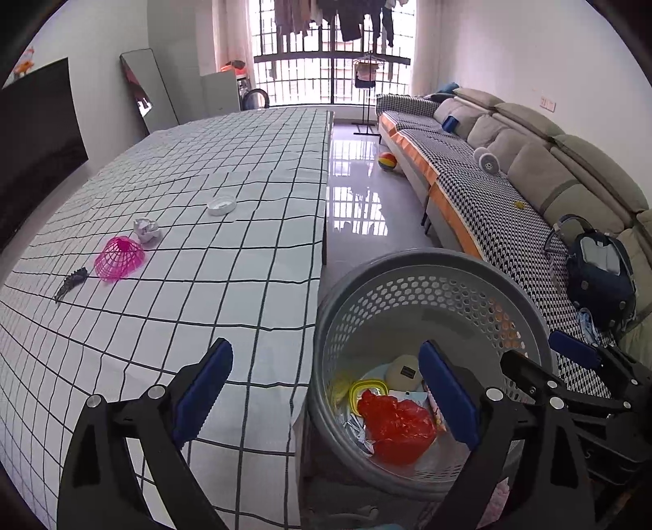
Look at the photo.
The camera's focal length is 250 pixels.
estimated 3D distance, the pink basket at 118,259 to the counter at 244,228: 18 cm
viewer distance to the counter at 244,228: 27 cm
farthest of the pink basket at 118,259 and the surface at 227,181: the surface at 227,181
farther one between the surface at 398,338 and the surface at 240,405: the surface at 398,338
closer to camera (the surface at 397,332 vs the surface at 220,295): the surface at 220,295
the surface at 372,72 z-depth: 232 cm
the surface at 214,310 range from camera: 20 cm
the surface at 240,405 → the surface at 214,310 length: 9 cm
